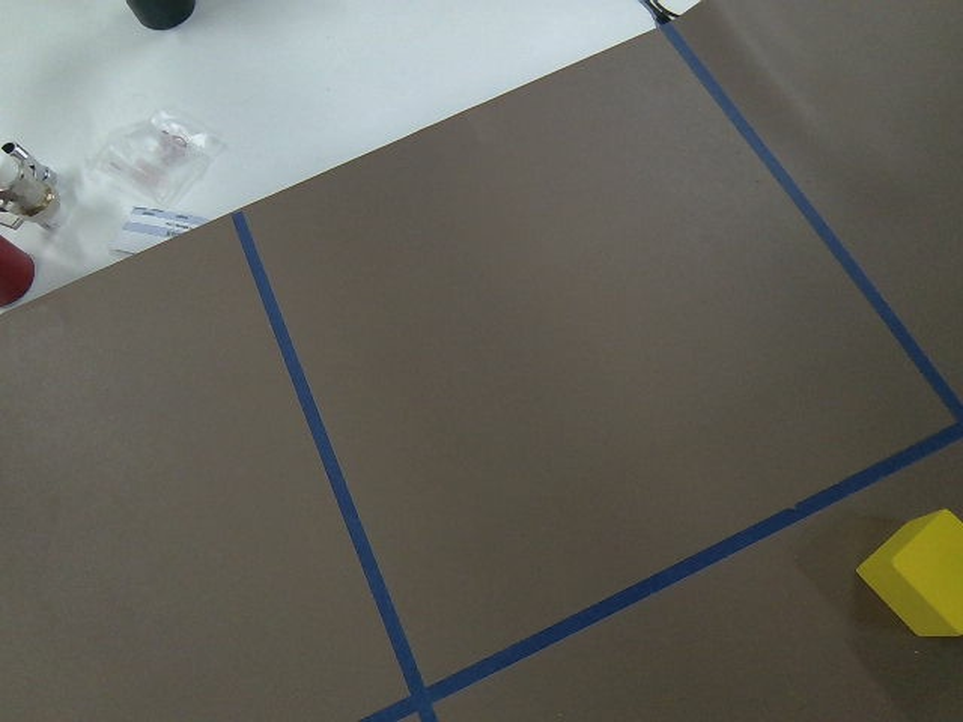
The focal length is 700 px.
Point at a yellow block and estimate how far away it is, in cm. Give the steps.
Location: (914, 570)
Edge pixels: (910, 522), (910, 626)
Apparent size = 626 - 522 = 104 px
True size ≈ 6.1 cm
Distance from the camera = focal length · true size / apparent size = 700 · 6.1 / 104 = 41.1 cm
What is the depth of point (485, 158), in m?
0.572
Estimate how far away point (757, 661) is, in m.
0.430
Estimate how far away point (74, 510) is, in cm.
50.1
